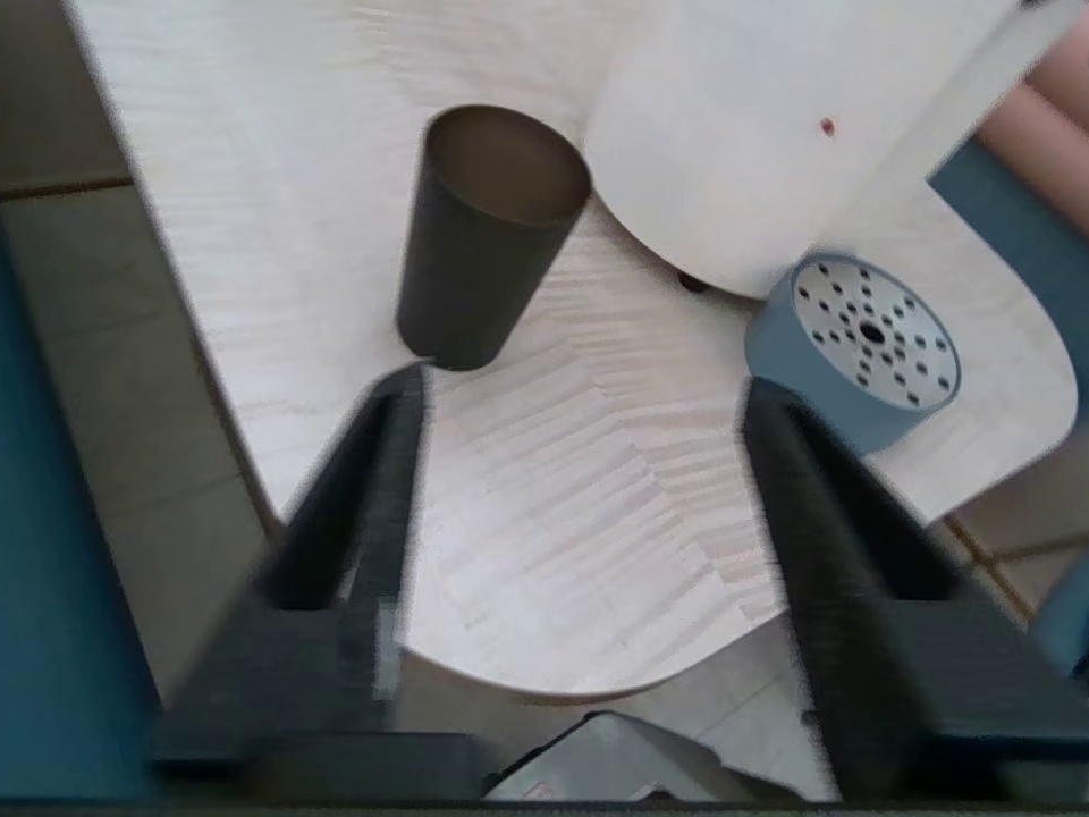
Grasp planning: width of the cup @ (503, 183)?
6.5 centimeters
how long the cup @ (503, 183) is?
12.6 centimeters
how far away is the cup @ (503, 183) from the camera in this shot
35.4 centimeters
